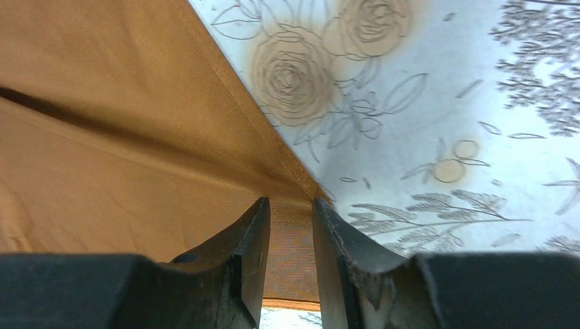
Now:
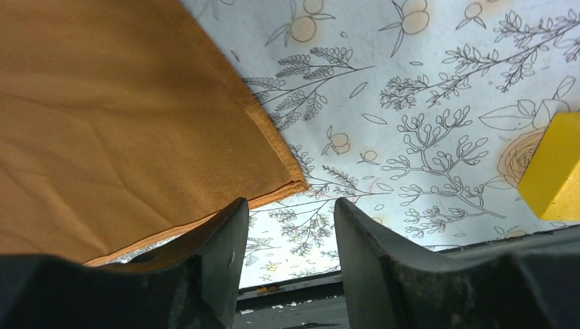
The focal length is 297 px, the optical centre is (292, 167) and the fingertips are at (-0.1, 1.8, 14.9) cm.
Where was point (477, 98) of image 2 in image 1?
out of view
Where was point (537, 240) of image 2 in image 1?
out of view
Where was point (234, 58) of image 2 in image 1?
[365, 185]
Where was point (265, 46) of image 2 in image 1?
[401, 179]
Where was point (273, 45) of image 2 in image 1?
[410, 180]
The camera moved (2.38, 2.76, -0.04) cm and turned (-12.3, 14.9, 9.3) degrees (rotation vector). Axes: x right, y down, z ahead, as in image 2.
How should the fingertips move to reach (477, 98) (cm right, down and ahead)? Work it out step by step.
Match in image 1: out of view, so can't triangulate
Depth by eye ≈ 14.2 cm
Right of the camera = (x - centre x) · depth / focal length = (477 - 292) · 14.2 / 297 = 8.8 cm
Down from the camera = (y - centre y) · depth / focal length = (98 - 167) · 14.2 / 297 = -3.3 cm
Offset = (right, down, depth) - fingertips = (8.8, -3.3, 14.2) - (-0.1, 1.8, 14.9) = (8.9, -5.1, -0.7) cm
Would closing now pinch that exact spot? no
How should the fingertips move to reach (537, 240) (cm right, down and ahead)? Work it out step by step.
Match in image 1: out of view, so can't triangulate
Depth by eye ≈ 19.6 cm
Right of the camera ≈ 16.4 cm
Down from the camera ≈ 4.9 cm
Offset = (right, down, depth) - fingertips = (16.4, 4.9, 19.6) - (-0.1, 1.8, 14.9) = (16.5, 3.1, 4.7) cm
Would closing now pinch that exact spot? no
